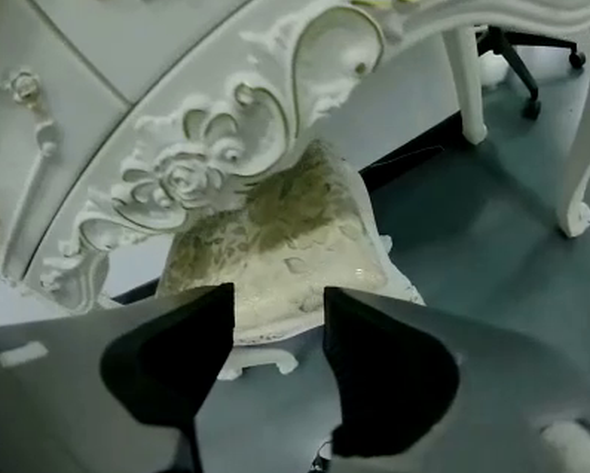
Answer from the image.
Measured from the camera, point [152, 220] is 143 millimetres away.
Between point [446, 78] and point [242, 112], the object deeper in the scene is point [446, 78].
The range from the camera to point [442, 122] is 582 millimetres.
